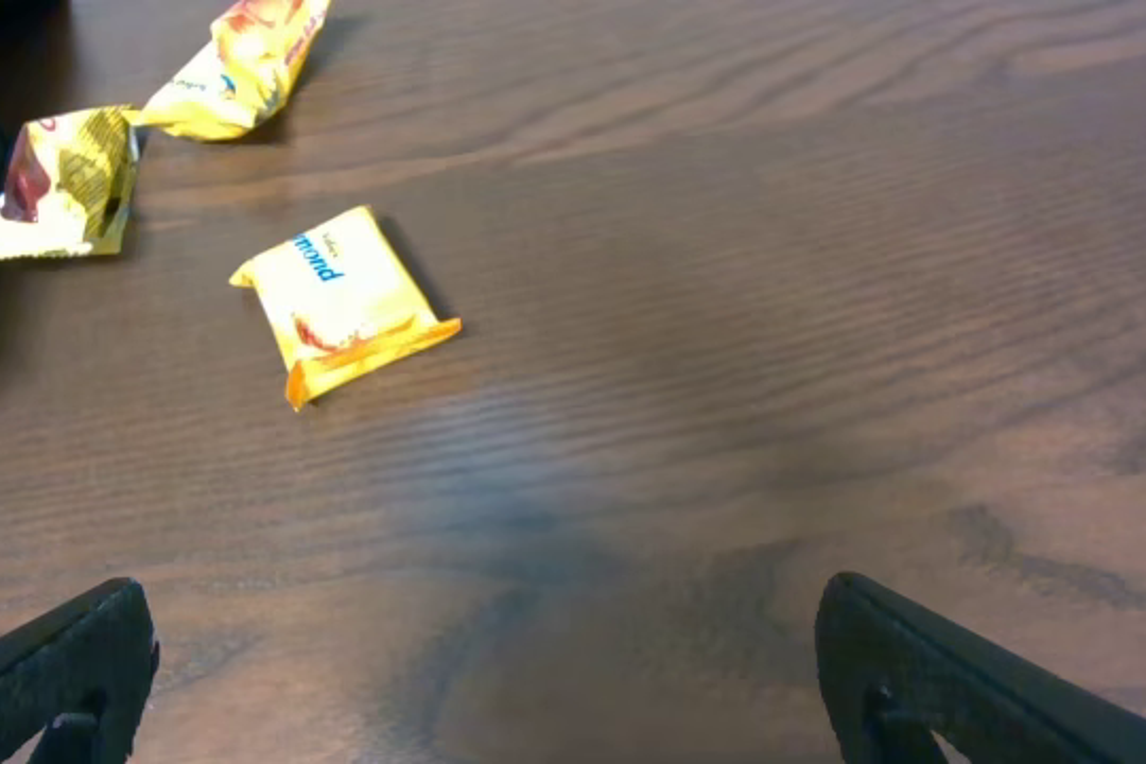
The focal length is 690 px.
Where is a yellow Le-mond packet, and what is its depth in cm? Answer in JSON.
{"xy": [344, 304], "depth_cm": 23.0}
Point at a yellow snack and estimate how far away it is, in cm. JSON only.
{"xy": [58, 213], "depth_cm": 26.0}
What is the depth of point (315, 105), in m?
0.334
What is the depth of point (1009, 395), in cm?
21.5
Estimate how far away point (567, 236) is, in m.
0.270
